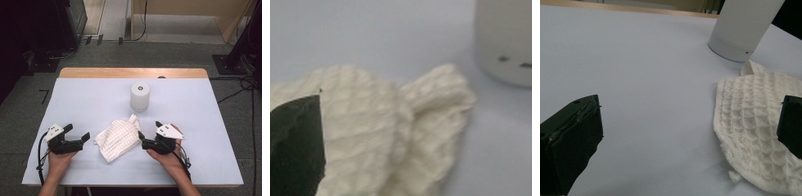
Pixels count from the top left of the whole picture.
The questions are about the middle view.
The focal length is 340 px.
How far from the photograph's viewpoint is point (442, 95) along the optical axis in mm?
218

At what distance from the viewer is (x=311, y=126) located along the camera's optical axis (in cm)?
9.0

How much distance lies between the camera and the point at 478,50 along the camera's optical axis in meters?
0.245

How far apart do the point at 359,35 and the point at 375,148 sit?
0.495ft

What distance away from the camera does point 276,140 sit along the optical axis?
7.5cm

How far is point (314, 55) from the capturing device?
286mm

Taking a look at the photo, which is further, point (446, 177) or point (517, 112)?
point (517, 112)

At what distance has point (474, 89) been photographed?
0.233m

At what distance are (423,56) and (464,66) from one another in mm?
34

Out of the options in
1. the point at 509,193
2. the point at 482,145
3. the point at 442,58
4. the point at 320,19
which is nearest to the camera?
the point at 509,193

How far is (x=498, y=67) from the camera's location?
229mm

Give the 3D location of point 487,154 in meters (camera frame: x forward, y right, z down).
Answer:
(0.193, 0.050, 0.033)

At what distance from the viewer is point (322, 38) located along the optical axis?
30.6 centimetres

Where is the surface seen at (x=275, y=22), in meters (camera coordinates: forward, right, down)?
(0.335, -0.121, -0.073)

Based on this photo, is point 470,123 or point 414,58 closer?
point 470,123

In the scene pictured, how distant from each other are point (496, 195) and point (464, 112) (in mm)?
59

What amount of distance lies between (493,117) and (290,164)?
0.157 meters
